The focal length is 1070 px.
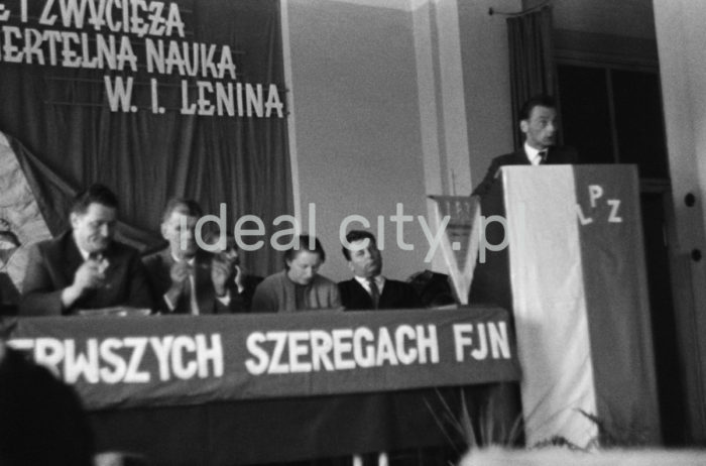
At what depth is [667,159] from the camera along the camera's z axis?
8.19 m

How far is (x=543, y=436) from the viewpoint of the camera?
12.8 feet

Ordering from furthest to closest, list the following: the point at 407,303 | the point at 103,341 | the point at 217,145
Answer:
the point at 217,145 → the point at 407,303 → the point at 103,341

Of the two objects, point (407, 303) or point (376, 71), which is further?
point (376, 71)

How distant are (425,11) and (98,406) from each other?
489cm

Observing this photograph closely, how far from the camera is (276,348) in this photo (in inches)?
137

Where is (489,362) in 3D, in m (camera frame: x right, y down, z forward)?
(0.49, 0.47, 3.84)

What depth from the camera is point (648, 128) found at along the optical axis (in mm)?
8164

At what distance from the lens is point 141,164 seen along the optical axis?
6395 millimetres

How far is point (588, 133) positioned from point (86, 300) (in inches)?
205

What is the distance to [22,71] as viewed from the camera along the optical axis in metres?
6.09

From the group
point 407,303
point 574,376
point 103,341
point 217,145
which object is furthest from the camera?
point 217,145

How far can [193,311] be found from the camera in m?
3.85

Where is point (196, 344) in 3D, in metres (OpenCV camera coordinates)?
(-0.49, 0.35, 3.36)

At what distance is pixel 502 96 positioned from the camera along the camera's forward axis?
23.8 ft

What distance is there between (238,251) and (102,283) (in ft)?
9.90

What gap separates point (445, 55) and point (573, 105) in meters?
1.13

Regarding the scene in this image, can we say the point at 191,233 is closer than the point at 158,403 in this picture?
No

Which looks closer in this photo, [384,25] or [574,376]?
[574,376]

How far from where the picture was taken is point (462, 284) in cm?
402

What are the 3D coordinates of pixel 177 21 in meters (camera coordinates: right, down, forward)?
(-1.09, -1.31, 6.61)

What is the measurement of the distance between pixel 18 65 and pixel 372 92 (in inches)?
93.6

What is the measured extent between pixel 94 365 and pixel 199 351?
335 mm
